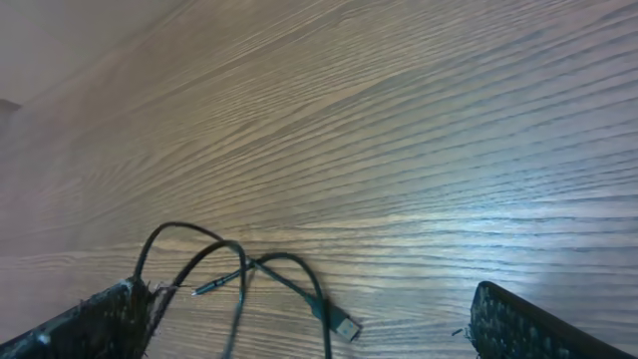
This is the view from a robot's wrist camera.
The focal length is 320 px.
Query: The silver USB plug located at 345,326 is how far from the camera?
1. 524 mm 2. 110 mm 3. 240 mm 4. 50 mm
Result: 3. 240 mm
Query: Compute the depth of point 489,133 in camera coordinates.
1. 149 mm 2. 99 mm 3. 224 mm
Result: 3. 224 mm
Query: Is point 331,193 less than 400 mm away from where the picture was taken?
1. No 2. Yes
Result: 2. Yes
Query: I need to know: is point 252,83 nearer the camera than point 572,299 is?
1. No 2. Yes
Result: 1. No
